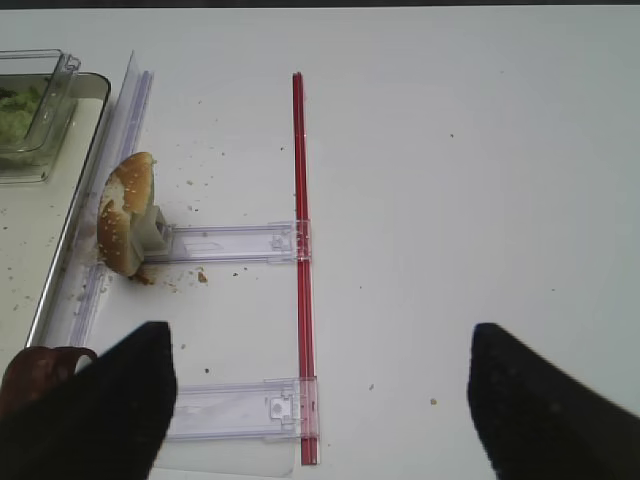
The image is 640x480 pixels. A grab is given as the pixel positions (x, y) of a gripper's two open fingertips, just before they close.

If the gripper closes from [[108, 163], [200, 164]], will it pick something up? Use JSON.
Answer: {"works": false, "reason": "slips"}

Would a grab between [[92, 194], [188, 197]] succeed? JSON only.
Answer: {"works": true}

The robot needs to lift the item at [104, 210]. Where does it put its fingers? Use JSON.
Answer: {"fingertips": [[85, 225], [178, 200]]}

